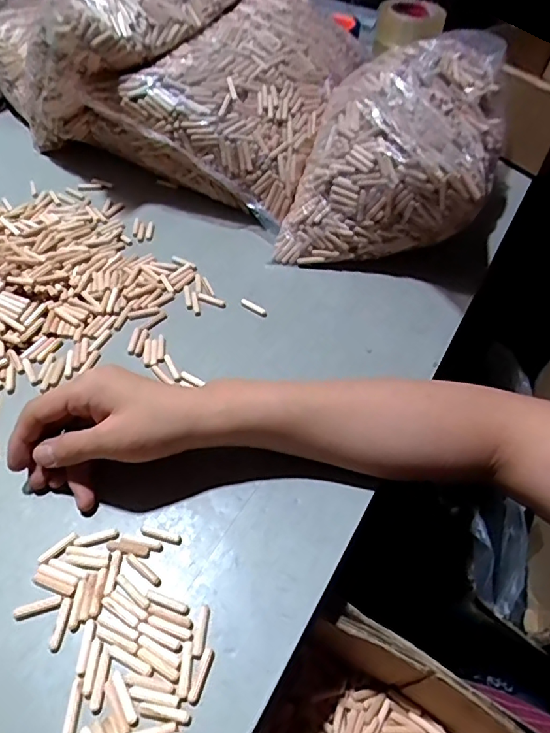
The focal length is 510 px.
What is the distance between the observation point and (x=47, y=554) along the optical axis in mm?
346

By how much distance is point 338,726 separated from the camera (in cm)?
38.8

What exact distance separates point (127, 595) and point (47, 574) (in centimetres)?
5.6

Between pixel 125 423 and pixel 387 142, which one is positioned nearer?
pixel 125 423

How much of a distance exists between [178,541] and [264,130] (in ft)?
1.350

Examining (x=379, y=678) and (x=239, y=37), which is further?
(x=239, y=37)

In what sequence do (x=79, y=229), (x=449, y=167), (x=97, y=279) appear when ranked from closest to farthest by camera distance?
1. (x=449, y=167)
2. (x=97, y=279)
3. (x=79, y=229)

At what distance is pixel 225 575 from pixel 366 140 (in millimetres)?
393

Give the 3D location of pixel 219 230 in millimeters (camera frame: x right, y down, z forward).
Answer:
(-62, -150, 567)

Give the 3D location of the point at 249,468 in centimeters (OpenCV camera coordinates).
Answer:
(-2.0, 7.7, 38.9)

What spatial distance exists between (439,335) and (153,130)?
35.9cm

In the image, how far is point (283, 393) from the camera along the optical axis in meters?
0.364

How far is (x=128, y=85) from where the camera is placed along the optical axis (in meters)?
0.516

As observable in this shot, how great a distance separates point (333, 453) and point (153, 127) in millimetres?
386

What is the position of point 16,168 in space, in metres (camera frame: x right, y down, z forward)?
(-0.317, -0.242, 0.627)

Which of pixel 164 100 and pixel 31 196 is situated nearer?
pixel 164 100

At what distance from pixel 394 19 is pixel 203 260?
20.09 inches

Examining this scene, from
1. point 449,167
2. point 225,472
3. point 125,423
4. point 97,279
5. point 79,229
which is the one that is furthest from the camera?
point 79,229

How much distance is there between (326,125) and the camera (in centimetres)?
51.3

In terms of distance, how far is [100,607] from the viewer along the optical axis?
0.327m

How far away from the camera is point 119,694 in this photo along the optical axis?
0.978 ft

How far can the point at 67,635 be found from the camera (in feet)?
1.042

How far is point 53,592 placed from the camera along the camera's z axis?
33.3 cm
